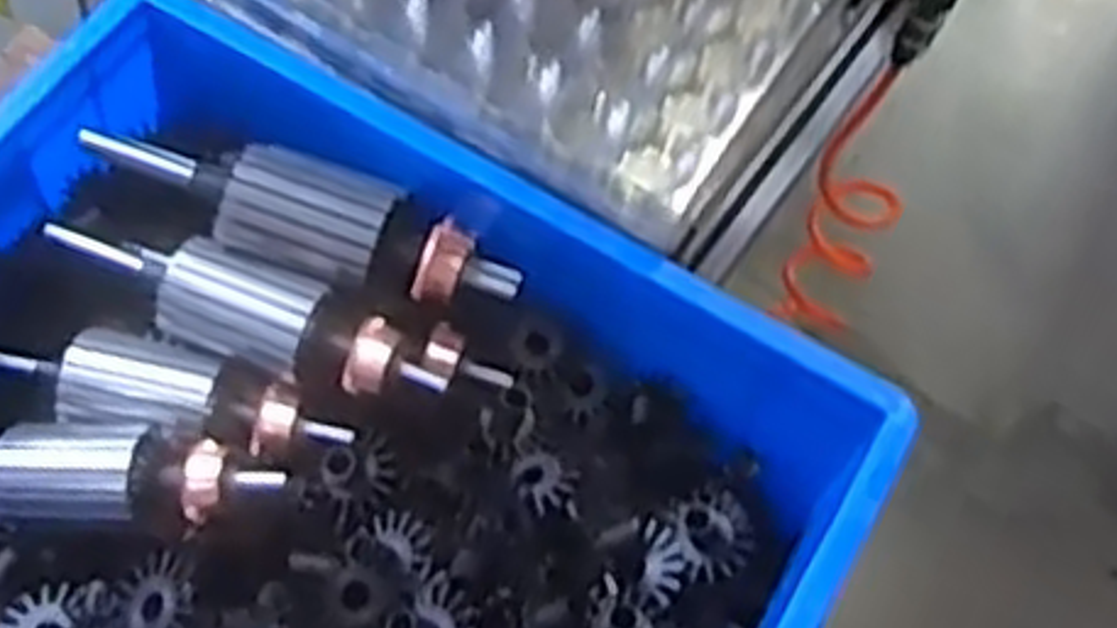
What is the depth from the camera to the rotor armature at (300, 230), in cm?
75.9
